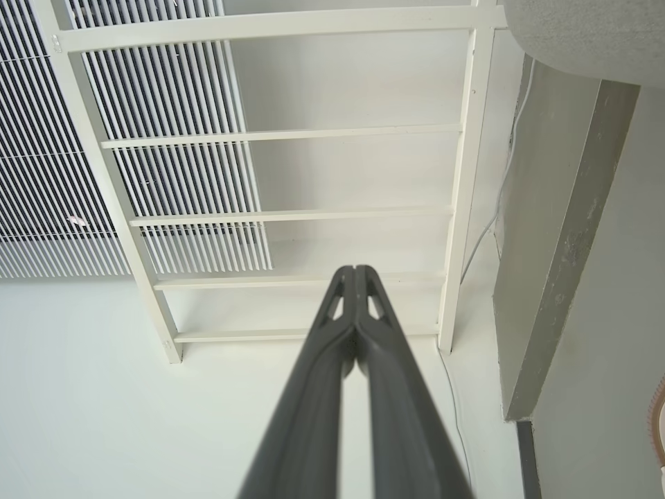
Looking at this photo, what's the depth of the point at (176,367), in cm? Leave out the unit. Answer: 103.4
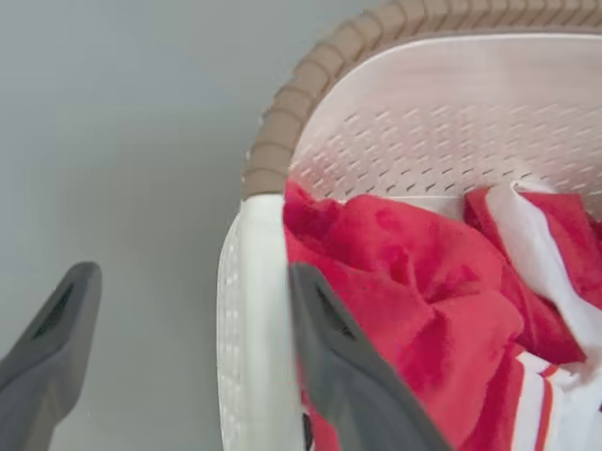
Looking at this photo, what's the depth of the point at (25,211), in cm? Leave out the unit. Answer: 20.4
